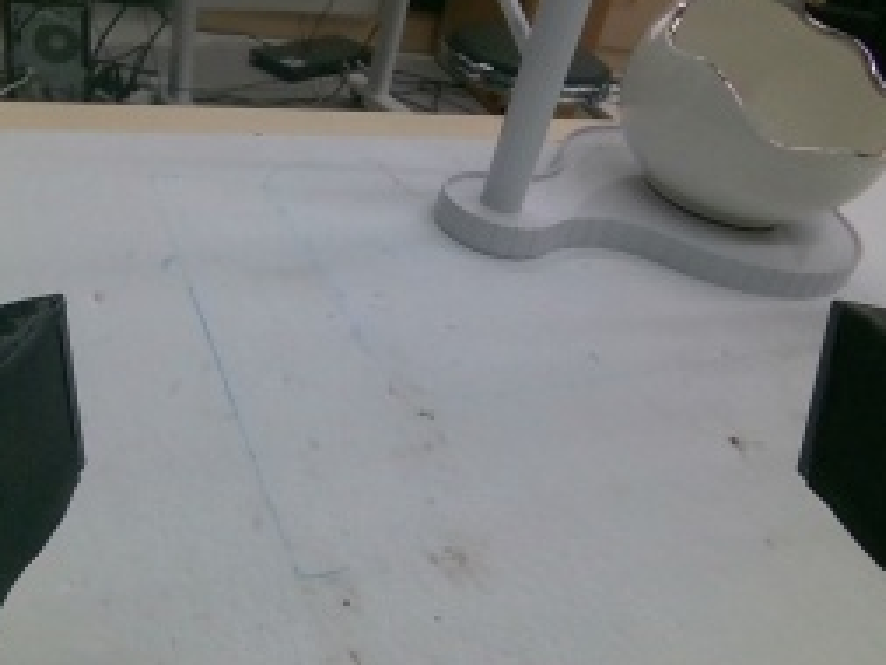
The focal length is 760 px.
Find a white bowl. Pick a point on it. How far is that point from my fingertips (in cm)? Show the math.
Where the fingertips would meet: pixel (429, 337), depth: about 11.4 cm
White bowl: pixel (803, 106), depth: about 41.6 cm
Forward = object depth - fingertip depth = 41.6 - 11.4 = 30.2 cm
Right of the fingertips: about 23.2 cm
Down from the fingertips: about -10.7 cm
Distance = sqrt(forward^2 + right^2 + down^2) = sqrt(30.2^2 + 23.2^2 + (-10.7)^2) = 39.6 cm
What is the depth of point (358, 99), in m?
2.241
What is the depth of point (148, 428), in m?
0.222
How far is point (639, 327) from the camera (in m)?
0.320
